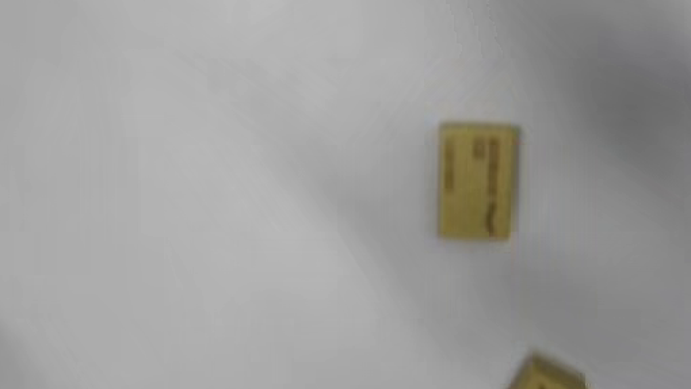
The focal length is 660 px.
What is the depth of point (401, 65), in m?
0.192
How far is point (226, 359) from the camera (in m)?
0.224
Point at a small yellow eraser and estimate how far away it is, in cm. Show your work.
Location: (476, 151)
Endpoints: (478, 124), (478, 239)
Size in pixels = 239 - 124 = 115 px
Physical size ≈ 3.3 cm
Depth = focal length × physical size / size in pixels = 660 × 3.3 / 115 = 18.9 cm
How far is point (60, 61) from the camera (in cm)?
19.5
